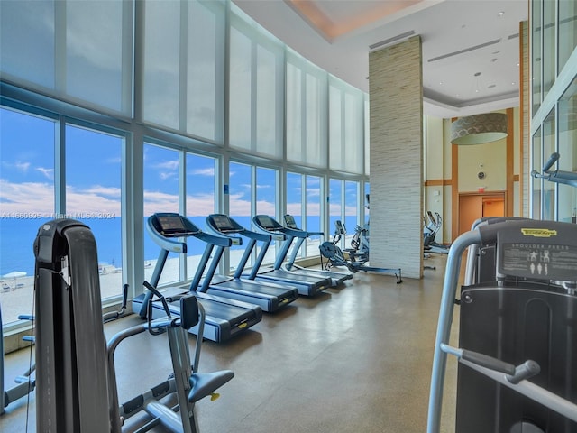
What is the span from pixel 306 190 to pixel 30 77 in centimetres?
680

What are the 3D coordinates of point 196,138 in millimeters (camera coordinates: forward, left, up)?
(5762, 1781, 1503)

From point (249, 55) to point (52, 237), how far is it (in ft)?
23.9

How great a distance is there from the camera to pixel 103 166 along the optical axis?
4.55 metres

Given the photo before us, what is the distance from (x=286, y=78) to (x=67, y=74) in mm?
5542

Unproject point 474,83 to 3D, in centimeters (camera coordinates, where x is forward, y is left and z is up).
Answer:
(1030, -642, 458)

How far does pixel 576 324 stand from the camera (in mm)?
1103

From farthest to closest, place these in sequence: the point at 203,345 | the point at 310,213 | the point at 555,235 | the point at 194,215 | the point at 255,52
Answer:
the point at 310,213 > the point at 255,52 > the point at 194,215 > the point at 203,345 > the point at 555,235

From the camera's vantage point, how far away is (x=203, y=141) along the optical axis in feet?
19.4

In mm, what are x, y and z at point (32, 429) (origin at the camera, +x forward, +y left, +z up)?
(1995, 1706, -1423)

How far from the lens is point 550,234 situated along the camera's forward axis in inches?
41.9

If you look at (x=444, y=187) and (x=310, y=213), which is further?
(x=444, y=187)

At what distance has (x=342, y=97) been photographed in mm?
10523

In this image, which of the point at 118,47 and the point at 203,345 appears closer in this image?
the point at 203,345

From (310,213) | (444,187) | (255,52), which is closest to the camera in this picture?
(255,52)

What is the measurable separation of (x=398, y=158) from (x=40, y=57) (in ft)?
22.2

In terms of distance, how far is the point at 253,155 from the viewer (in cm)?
716

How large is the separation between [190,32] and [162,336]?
536cm

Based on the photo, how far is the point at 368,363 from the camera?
3.01 meters

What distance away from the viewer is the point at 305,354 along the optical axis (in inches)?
126

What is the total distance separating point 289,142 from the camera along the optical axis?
8344mm

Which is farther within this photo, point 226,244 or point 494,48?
point 494,48

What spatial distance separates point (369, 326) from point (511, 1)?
6681 mm
